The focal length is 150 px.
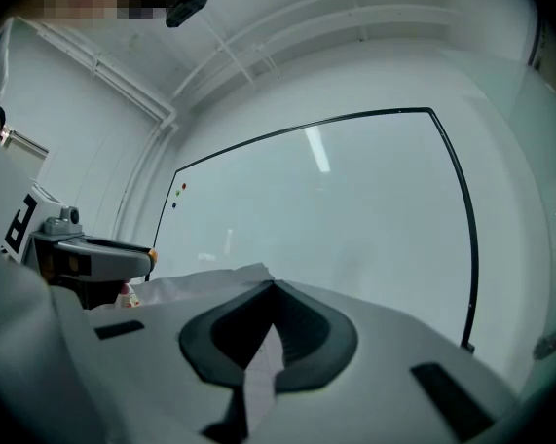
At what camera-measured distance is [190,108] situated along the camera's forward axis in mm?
1750

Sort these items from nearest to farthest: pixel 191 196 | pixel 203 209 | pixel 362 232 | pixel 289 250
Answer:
pixel 362 232 < pixel 289 250 < pixel 203 209 < pixel 191 196

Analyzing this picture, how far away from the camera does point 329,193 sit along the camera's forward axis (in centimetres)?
31.5

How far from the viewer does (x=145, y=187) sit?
56.33 inches

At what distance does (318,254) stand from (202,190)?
20.04 inches

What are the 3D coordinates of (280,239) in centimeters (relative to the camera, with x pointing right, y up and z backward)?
(0.7, -4.0, -34.1)

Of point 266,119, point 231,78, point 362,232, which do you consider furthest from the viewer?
point 231,78

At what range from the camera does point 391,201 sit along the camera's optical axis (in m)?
0.252

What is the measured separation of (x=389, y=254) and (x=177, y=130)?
2511 millimetres

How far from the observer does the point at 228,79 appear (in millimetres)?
1338

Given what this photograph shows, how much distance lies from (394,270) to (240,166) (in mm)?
506

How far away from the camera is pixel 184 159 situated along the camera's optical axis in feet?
5.127

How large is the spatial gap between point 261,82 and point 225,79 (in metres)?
0.544

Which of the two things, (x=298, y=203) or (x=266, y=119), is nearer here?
(x=298, y=203)

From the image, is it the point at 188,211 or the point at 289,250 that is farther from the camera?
the point at 188,211

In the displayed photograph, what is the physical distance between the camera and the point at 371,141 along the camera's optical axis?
29.3cm

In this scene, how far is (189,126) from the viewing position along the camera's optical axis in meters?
1.867

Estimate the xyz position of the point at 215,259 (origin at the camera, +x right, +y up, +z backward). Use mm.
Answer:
(-187, -115, -419)

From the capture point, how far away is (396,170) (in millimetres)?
256

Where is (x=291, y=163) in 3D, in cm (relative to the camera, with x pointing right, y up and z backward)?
(3.8, 16.0, -38.1)

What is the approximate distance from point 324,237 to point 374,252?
10.1 centimetres

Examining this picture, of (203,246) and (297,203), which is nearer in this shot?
(297,203)

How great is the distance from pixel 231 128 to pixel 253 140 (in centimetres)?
100.9
